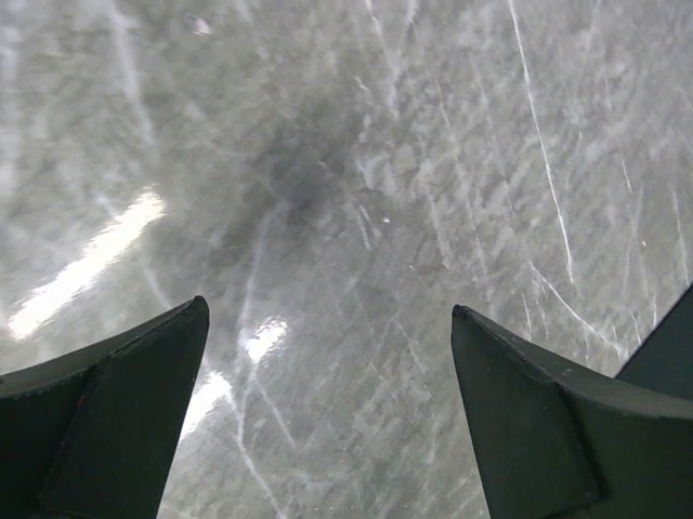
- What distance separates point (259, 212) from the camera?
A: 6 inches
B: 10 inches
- B
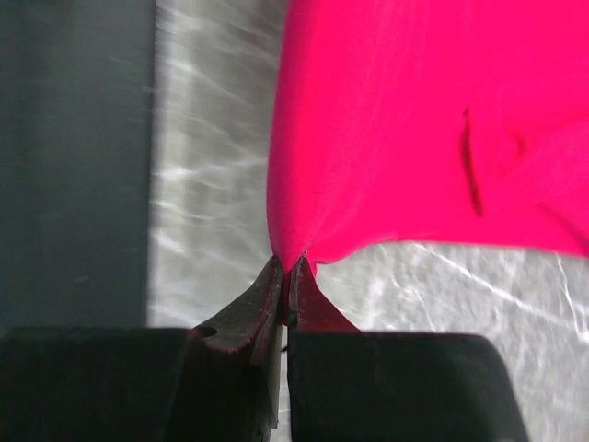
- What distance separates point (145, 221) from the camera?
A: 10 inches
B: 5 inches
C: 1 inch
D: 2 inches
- A
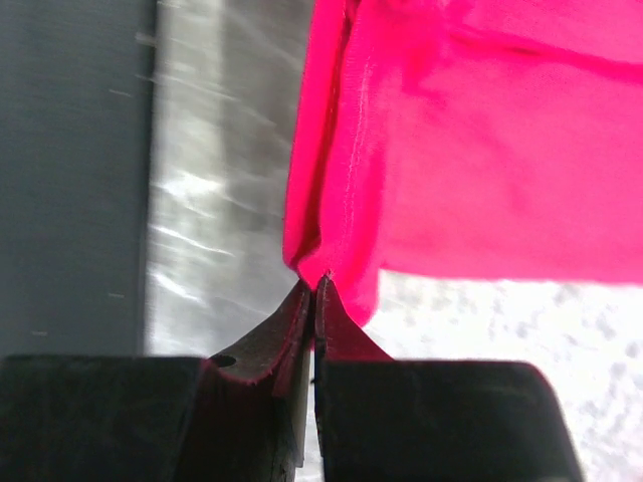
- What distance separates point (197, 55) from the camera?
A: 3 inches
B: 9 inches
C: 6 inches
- C
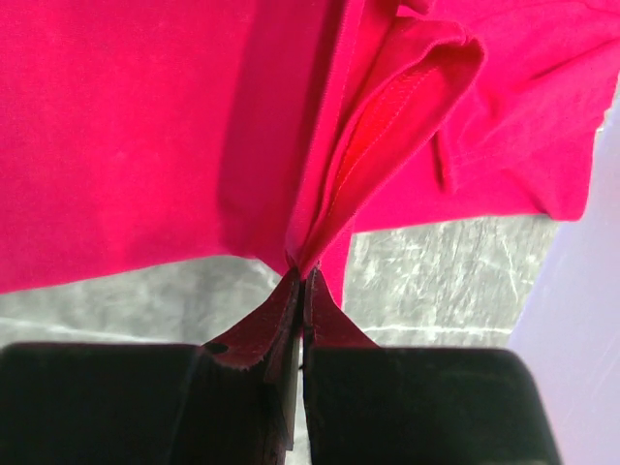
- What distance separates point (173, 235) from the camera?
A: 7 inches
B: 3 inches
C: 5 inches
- A
